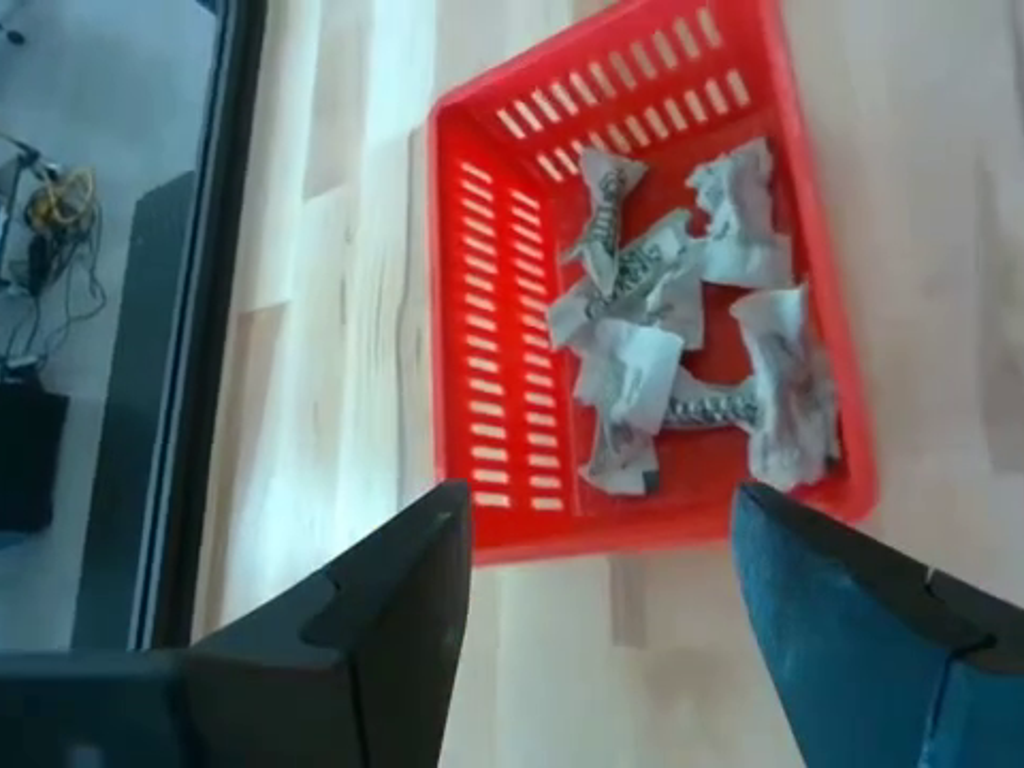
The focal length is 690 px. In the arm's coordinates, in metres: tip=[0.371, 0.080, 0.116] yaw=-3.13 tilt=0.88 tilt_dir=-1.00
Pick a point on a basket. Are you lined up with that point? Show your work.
Basket: pixel (491, 278)
Where the gripper would land if lowered vertically: (715, 548)
Error right in the picture ≈ -0.072 m
Error up in the picture ≈ 0.095 m
Picture right, in the arm's axes = (cos(yaw), sin(yaw)) = (cos(-3.13), sin(-3.13)) = (-1.000, -0.012)
Picture up, in the arm's axes = (-sin(yaw), cos(yaw)) = (0.012, -1.000)
Move = error right × picture right + error up × picture up = -0.072 × (-1.000, -0.012) + 0.095 × (0.012, -1.000) = (0.073, -0.094) m
New position = tip + move = (0.371, 0.080) + (0.073, -0.094) = (0.444, -0.014) m
Length of the move = √(0.073² + (-0.094)²) = 0.119 m
Lined up (within 0.02 m)? 0.119 ≥ 0.02, so no
